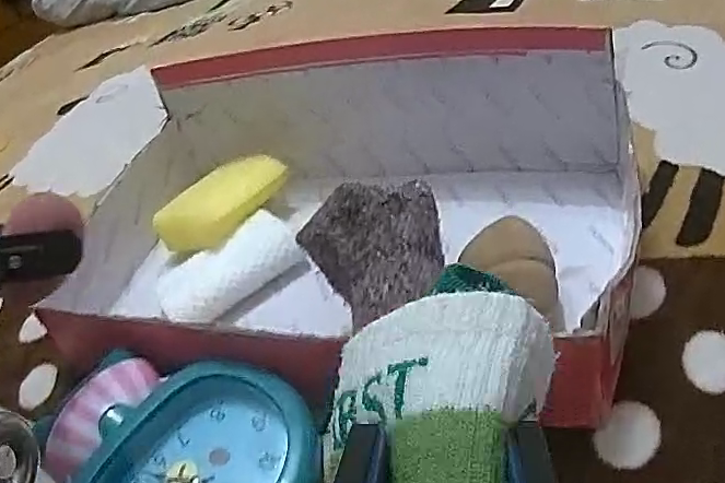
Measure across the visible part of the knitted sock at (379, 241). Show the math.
Actual size ~ 5.2 cm
Edge pixels: (326, 276), (436, 205)
Size in pixels = sqrt((436 - 326)**2 + (276 - 205)**2) = 131 px
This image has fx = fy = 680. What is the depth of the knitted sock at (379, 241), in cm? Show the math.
Depth = focal length * actual size / size in pixels = 680 * 5.2 / 131 = 27.0 cm
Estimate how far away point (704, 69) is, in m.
0.455
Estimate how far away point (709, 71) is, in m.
0.451
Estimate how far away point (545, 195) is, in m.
0.347
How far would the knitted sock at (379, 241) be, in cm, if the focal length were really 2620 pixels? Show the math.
Depth = focal length * actual size / size in pixels = 2620 * 5.2 / 131 = 104.0 cm
